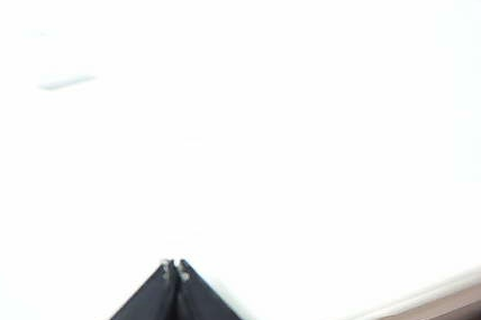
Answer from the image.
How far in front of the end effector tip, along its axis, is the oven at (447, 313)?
Something like 26.3 centimetres.

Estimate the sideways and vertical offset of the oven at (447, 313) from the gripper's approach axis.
Go 23.2 centimetres to the right and 19.4 centimetres down.

